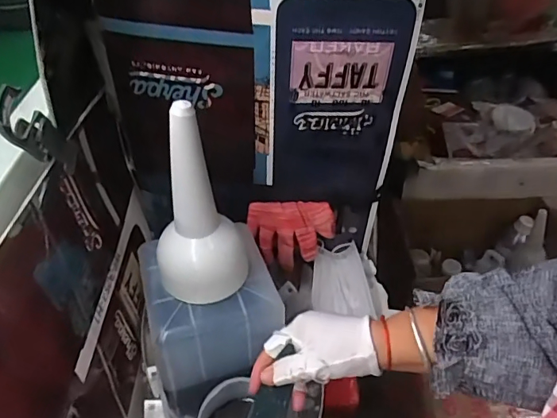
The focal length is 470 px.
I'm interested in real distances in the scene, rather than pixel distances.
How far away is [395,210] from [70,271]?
109.7cm

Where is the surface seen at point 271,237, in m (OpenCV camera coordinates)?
(-0.009, 0.038, 0.638)

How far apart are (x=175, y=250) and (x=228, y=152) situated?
171 mm

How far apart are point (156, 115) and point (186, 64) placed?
8.5 centimetres

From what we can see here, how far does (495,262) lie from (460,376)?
3.551 feet

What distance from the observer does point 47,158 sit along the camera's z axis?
46.1 centimetres

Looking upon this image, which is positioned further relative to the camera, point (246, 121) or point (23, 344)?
point (246, 121)

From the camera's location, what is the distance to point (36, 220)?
0.422 meters

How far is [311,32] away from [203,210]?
0.679ft

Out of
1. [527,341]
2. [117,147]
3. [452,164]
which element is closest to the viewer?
[527,341]

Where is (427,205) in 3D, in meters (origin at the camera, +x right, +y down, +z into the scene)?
(0.449, -0.011, 1.406)

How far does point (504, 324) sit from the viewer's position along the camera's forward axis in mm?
378

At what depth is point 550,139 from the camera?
4.898ft

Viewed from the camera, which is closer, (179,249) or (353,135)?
(179,249)

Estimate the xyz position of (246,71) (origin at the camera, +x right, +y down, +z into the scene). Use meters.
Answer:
(-0.034, -0.146, 0.502)

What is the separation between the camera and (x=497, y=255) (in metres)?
1.368

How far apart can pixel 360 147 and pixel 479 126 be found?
1.057 m

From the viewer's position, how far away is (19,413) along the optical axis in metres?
0.377

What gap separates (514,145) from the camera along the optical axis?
4.955 ft

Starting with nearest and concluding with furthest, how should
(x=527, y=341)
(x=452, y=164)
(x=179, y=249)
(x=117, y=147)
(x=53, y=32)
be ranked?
(x=527, y=341)
(x=179, y=249)
(x=53, y=32)
(x=117, y=147)
(x=452, y=164)

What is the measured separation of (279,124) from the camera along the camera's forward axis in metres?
0.553

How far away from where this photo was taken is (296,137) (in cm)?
57.2

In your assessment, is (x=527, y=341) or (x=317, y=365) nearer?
(x=527, y=341)
